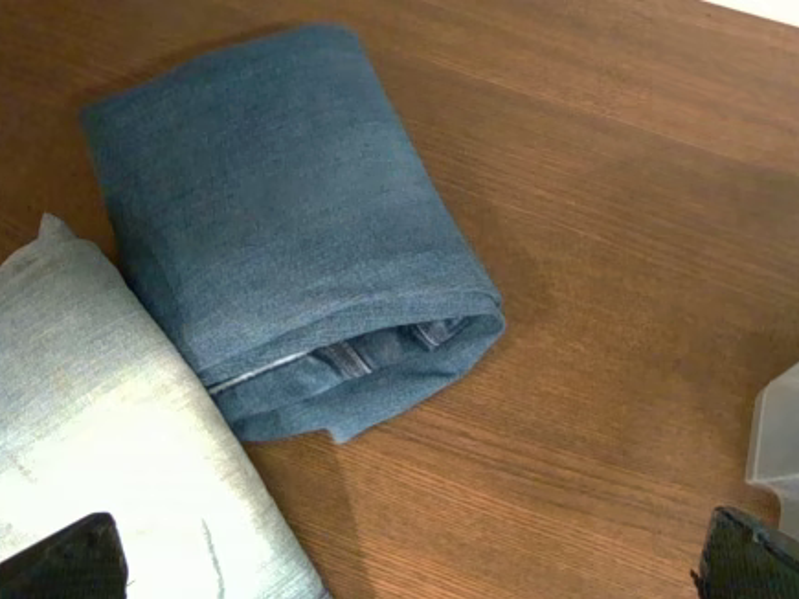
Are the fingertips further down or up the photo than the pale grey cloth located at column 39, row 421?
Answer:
Down
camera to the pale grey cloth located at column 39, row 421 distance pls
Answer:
Around 28.7 cm
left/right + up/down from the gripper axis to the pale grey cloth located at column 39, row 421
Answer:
Left: 18.3 cm and down: 9.3 cm
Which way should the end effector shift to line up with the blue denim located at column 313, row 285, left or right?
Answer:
Left
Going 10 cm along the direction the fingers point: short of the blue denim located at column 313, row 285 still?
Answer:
Yes
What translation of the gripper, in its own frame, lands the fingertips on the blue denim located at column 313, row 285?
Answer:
Left: 5.5 cm, down: 4.3 cm and forward: 22.0 cm
